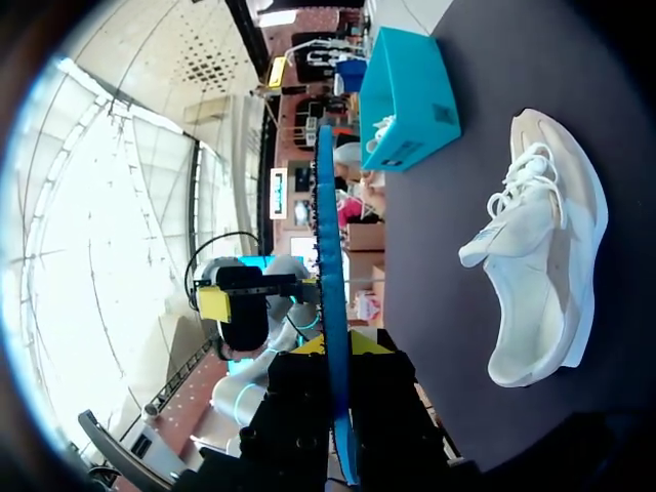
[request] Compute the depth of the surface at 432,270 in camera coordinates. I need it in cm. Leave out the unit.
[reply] 51
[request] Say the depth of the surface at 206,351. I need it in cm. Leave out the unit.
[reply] 443
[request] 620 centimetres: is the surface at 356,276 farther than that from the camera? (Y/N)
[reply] N.
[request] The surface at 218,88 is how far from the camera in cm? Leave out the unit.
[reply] 402
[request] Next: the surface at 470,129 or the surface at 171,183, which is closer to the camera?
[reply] surface at 470,129
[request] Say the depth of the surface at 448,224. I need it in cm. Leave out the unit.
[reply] 43
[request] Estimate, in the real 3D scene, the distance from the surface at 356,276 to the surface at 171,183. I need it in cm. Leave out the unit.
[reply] 502
